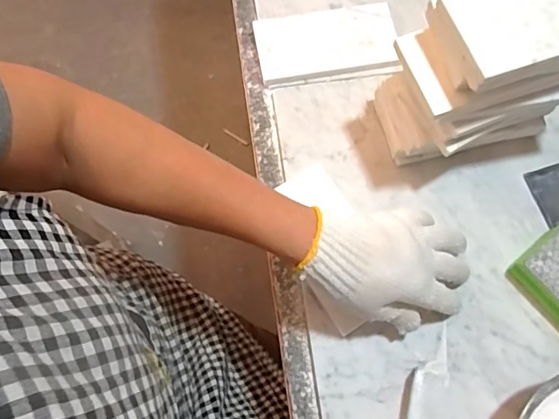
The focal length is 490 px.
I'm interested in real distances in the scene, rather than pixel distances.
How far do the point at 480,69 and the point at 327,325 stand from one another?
24.7 cm

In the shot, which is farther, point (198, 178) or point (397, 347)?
point (397, 347)

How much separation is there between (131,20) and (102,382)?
5.000 ft

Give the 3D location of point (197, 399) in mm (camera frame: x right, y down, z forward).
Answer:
(-85, 197, 502)

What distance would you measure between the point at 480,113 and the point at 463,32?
78 mm

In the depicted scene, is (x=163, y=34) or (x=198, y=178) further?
(x=163, y=34)

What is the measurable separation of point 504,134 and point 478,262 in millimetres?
130

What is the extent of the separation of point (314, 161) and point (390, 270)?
0.164 m

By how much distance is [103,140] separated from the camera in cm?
33.4

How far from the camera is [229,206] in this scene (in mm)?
358

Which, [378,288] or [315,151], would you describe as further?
[315,151]

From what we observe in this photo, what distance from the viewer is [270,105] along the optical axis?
52.4cm

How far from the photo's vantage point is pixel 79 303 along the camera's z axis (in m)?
0.238

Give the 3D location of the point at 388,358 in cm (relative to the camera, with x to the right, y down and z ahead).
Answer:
(9.6, 13.3, 43.4)

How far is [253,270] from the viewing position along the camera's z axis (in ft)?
4.255

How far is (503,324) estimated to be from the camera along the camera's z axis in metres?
0.449

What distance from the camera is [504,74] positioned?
0.351m

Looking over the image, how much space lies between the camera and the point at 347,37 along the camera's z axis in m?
0.532

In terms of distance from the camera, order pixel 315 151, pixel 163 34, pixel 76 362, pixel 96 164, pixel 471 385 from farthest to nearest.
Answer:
pixel 163 34, pixel 315 151, pixel 471 385, pixel 96 164, pixel 76 362

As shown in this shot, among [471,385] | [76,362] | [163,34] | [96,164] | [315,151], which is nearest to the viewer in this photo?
[76,362]

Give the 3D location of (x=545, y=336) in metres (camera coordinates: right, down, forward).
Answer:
(0.242, 0.115, 0.448)

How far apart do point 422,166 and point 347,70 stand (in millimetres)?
129

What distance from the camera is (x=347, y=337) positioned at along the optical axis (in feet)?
1.446
